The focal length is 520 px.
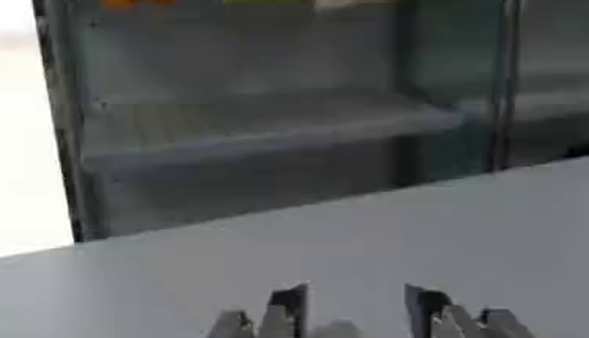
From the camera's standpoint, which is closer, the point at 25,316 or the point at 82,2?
the point at 25,316

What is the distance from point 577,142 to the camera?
6.390 feet

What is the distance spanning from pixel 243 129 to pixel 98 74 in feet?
1.46

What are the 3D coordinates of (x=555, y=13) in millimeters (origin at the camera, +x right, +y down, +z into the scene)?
(930, -556, 1792)

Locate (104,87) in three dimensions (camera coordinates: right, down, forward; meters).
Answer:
(-0.489, -0.212, 1.379)

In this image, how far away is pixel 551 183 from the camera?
0.67m

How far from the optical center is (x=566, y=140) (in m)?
1.93

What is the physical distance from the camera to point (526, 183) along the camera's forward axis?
0.67 m

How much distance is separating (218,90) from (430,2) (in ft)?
2.11

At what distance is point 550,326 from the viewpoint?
1.253ft

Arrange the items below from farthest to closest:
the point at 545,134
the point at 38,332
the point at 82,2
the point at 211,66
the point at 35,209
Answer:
the point at 545,134 > the point at 35,209 > the point at 211,66 > the point at 82,2 > the point at 38,332

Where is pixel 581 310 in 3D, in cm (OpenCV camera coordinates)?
(23.1, 11.4, 40.0)

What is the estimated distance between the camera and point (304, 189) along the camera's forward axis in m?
1.62

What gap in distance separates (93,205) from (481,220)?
1.13m

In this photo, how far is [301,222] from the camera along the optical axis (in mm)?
571

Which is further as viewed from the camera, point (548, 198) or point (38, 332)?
point (548, 198)

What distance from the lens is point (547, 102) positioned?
56.18 inches

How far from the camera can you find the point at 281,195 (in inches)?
62.88

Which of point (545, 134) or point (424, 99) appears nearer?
point (424, 99)

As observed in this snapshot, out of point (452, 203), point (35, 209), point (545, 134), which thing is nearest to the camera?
point (452, 203)

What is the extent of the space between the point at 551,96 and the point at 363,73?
1.858 feet

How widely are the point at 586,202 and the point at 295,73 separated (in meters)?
1.04

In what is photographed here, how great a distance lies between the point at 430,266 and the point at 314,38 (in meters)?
1.15
